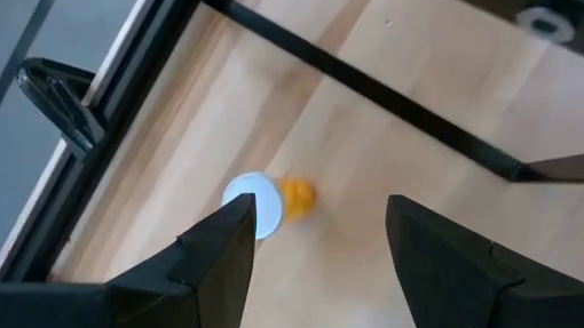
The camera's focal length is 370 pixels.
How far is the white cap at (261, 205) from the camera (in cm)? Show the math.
Actual size ≈ 2.6 cm
Edges: (234, 178), (279, 223)
Size in the image = √((279 − 234)² + (223 − 178)²) = 64 px
Distance = focal length × actual size ÷ size in the image = 370 × 2.6 ÷ 64 = 15.0 cm
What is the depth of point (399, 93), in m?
0.196
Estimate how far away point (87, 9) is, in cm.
136.0
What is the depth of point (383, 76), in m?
0.200
